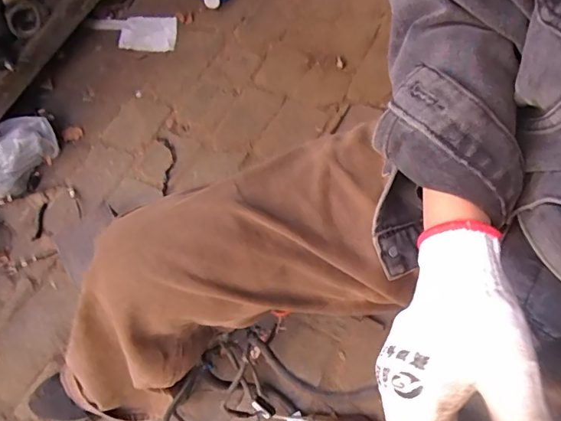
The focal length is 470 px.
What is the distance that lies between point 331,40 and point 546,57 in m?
1.030

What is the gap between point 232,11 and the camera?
1.237 meters

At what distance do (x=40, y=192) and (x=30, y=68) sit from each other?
0.249 meters

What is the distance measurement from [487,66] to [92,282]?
0.405 metres

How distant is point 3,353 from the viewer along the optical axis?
0.886m

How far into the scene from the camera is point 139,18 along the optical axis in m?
1.181

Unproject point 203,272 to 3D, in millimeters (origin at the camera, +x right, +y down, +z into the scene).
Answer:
(-68, 56, 441)

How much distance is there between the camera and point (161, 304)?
0.450 metres

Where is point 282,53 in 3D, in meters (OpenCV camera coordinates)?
(0.010, -0.420, 1.233)

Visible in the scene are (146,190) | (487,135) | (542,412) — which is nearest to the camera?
(542,412)

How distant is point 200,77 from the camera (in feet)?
4.099

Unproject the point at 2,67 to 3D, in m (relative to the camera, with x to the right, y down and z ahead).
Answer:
(-0.523, -0.275, 0.954)

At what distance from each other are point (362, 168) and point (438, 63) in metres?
0.173

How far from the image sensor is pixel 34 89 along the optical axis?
3.556 feet

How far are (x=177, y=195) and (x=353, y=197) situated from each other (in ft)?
0.568

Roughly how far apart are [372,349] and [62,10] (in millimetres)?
956

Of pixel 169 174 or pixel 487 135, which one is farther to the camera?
pixel 169 174

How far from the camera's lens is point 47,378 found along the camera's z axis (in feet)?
2.834

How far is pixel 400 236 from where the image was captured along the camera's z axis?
0.393 metres

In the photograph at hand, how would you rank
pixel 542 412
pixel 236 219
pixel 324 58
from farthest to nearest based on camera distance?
pixel 324 58 > pixel 236 219 > pixel 542 412

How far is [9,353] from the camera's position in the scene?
0.884 meters

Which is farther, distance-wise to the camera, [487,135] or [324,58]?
[324,58]

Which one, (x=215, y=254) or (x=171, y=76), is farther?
(x=171, y=76)
